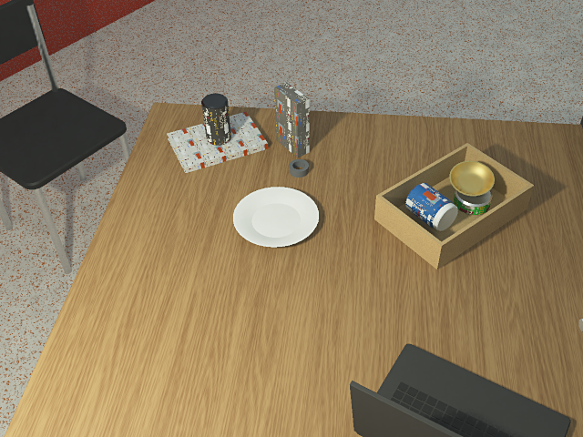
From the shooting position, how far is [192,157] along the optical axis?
1755 millimetres

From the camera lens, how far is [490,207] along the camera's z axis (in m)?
1.624

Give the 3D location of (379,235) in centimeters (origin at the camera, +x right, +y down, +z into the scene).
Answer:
(20.0, 3.8, 157.1)

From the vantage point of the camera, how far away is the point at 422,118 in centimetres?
188.0

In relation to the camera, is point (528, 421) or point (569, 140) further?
point (569, 140)

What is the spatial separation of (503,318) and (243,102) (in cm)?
224.3

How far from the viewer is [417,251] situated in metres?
1.524

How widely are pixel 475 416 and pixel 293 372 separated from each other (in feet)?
1.113

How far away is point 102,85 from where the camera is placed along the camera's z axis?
3533mm

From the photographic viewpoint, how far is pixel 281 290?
4.797ft

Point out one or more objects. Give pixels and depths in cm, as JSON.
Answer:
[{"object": "book", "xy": [208, 154], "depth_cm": 176.4}, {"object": "bowl", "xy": [472, 177], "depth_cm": 162.8}]

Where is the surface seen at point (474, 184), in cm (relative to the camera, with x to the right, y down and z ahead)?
(42.8, -8.0, 161.8)

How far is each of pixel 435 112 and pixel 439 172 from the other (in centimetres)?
171.9

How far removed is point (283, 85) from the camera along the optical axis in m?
1.714

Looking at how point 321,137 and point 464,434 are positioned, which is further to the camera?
point 321,137

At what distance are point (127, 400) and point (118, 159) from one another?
197.2 centimetres

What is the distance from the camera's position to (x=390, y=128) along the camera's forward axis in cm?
185.2

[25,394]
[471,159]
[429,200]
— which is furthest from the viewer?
[471,159]
